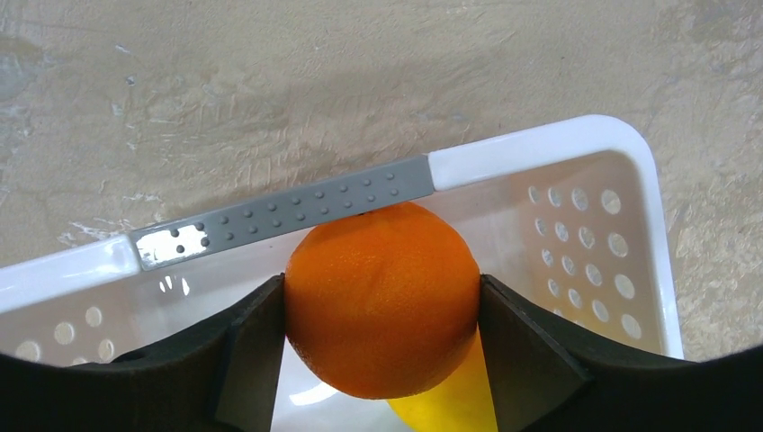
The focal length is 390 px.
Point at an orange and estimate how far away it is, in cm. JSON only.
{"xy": [382, 283], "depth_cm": 11.8}
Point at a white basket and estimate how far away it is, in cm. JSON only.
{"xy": [547, 195], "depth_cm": 16.3}
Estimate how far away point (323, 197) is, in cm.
10.1
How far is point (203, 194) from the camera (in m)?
0.18
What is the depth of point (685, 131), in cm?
20.3
